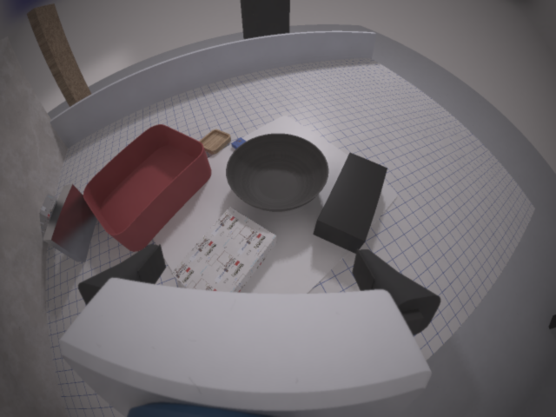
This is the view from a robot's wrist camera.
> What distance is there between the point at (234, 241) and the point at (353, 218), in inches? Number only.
7.9
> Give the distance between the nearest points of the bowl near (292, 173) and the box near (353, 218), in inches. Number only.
0.6
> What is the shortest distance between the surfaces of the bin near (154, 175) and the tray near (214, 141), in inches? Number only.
1.2
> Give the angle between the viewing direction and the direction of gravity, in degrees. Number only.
32
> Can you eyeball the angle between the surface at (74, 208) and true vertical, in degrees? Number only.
0
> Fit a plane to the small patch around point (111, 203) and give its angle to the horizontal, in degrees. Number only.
0
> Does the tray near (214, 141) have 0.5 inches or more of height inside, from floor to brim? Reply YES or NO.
NO.
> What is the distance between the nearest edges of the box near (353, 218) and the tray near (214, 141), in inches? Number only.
11.1
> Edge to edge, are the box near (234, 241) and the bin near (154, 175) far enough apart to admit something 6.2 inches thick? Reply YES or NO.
NO.
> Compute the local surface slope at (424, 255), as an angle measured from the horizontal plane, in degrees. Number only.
0
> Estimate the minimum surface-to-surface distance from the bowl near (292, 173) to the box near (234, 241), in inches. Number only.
0.8
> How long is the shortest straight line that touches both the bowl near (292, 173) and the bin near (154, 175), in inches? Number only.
2.1
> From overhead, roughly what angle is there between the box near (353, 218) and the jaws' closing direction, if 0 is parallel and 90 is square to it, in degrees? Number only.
62
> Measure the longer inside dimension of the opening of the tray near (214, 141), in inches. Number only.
2.4
